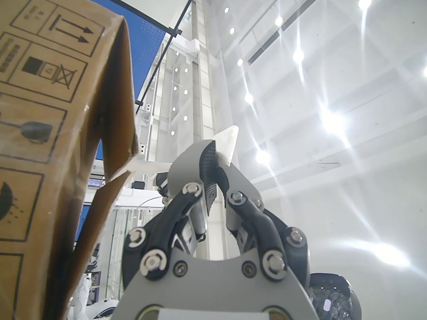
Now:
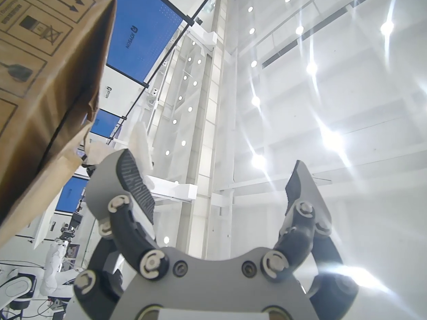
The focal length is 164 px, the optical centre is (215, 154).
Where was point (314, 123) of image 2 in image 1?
[311, 109]
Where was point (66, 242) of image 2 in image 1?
[89, 274]
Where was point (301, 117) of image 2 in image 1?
[297, 106]
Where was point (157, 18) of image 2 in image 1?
[139, 36]
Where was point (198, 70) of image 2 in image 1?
[186, 79]
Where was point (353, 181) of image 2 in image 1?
[361, 160]
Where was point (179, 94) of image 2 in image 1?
[172, 106]
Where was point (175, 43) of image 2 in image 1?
[162, 57]
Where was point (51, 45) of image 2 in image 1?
[67, 88]
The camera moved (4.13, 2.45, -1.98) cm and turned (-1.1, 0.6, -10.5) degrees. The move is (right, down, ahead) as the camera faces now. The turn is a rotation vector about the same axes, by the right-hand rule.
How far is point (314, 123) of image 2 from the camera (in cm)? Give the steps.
In image 1: (311, 109)
Lens distortion: small
Corrected for the turn = (311, 109) rotated by (1.1, -0.6, 10.5) degrees = (316, 124)
Disparity in x = 316 - 314 = 2 px, too small to triangulate
Depth ~ 420.6 cm
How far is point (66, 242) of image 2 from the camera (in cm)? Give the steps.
In image 1: (89, 274)
Lens distortion: too large to triangulate
Depth ~ 139.4 cm
